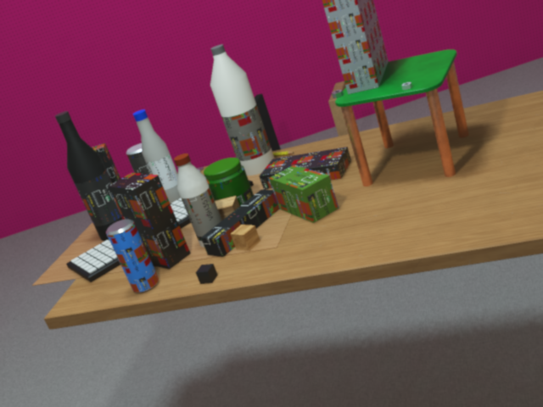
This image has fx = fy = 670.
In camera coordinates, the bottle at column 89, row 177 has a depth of 147 centimeters.
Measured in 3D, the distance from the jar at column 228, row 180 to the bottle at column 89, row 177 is 32 centimeters.
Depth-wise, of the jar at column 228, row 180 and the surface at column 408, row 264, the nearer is the surface at column 408, row 264.
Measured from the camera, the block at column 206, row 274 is 119 centimeters away.
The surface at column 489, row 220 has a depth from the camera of 110 centimeters.
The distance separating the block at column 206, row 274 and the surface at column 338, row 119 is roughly 185 centimeters.
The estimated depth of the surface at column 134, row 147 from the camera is 172 centimeters.
